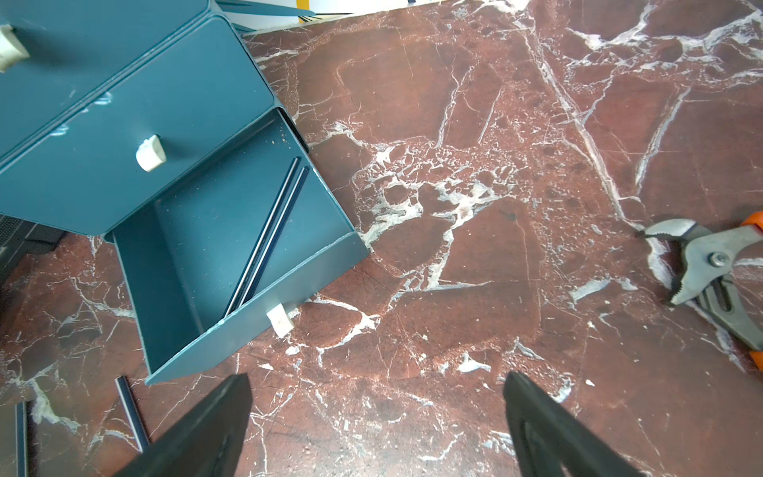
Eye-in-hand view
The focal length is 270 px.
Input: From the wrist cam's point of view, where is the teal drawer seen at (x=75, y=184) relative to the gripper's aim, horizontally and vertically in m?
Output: 0.211m left, 0.034m up
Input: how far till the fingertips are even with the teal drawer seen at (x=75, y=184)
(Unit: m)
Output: about 0.118m
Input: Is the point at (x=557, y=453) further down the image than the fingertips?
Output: yes
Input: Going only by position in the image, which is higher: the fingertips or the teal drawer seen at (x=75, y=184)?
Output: the teal drawer seen at (x=75, y=184)
